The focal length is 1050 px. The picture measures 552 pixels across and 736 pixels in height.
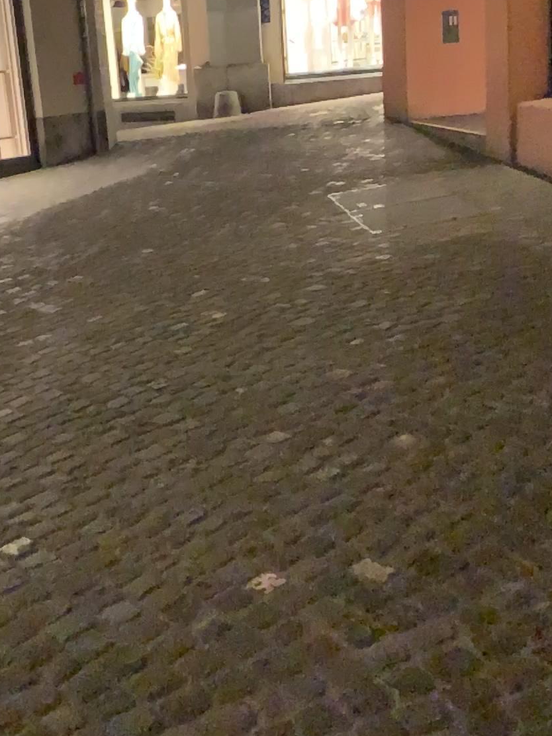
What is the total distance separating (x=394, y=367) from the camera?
12.9 feet

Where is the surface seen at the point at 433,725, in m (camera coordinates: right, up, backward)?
(0.30, -0.68, -2.09)

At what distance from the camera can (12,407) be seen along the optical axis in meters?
4.15

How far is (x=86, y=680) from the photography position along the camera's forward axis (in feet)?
7.80

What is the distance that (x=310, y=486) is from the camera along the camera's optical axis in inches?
123

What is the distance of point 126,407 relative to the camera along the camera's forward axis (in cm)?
398

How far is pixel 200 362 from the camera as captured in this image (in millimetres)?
4318

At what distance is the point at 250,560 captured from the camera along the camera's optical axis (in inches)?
110

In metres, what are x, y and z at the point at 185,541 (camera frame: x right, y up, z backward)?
(-0.25, -0.48, -2.94)

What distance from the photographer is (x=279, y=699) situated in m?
2.23

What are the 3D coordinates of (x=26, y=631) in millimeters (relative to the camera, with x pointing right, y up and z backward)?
(-609, -642, -2591)

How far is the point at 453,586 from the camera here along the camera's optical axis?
8.30 ft
